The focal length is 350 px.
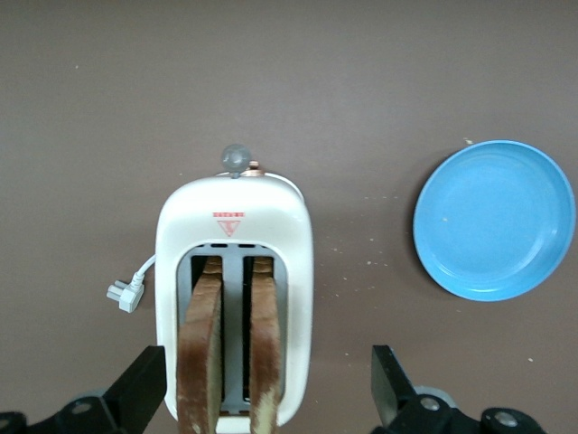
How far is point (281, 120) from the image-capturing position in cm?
41.9

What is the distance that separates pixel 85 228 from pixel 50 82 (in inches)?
6.83

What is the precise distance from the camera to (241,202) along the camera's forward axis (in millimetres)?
269

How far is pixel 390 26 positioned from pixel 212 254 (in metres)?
0.337

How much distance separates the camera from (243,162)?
284 millimetres

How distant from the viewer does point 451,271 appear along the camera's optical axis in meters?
0.444

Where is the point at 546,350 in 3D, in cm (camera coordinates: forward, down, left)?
(47.6, 17.7, -35.0)

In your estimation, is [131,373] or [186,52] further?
[186,52]

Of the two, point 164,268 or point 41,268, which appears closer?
point 164,268

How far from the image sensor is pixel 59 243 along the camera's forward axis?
42.9 centimetres

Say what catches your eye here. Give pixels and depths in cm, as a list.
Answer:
- loose white plug [126, 293]: 41.3 cm

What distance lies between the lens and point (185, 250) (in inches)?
10.71

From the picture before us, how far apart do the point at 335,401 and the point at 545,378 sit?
0.293 meters

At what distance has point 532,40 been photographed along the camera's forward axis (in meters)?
0.416

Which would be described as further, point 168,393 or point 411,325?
point 411,325

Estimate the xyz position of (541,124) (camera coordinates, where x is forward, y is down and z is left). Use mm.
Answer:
(431, -120, -310)

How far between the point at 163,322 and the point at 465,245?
14.37 inches

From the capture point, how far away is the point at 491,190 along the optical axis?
17.01 inches
